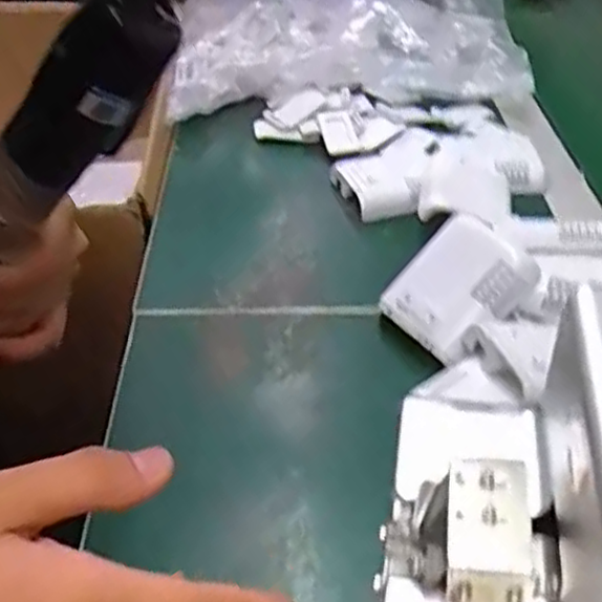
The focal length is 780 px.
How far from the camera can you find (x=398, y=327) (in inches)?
18.66

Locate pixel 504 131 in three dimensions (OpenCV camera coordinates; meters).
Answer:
(0.174, -0.145, 0.659)

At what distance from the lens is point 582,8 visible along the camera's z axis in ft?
3.74

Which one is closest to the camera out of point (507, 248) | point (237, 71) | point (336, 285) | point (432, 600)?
point (432, 600)

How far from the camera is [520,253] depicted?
45.2 centimetres

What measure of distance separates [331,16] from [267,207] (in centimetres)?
31.4

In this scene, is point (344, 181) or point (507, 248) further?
point (344, 181)

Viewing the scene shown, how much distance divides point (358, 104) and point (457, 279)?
28.8cm

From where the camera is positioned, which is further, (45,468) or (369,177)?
(369,177)

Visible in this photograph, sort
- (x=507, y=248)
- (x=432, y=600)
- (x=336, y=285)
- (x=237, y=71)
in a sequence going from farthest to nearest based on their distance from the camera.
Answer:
(x=237, y=71), (x=336, y=285), (x=507, y=248), (x=432, y=600)

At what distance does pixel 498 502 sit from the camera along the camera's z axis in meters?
0.25

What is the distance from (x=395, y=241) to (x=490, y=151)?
0.12m

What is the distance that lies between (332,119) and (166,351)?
285 mm

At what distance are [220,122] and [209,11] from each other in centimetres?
19.9

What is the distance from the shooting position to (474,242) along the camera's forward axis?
0.46 m

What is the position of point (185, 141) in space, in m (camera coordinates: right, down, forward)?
(-0.098, -0.136, 0.660)

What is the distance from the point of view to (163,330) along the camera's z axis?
47.5cm

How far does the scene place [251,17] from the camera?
81.5cm

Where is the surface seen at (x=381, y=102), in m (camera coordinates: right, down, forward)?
(0.071, -0.175, 0.682)

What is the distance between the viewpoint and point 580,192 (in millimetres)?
615

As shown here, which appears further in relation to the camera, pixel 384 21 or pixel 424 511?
pixel 384 21

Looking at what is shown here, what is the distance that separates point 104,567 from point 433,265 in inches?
11.04

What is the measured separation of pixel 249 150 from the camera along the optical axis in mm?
660
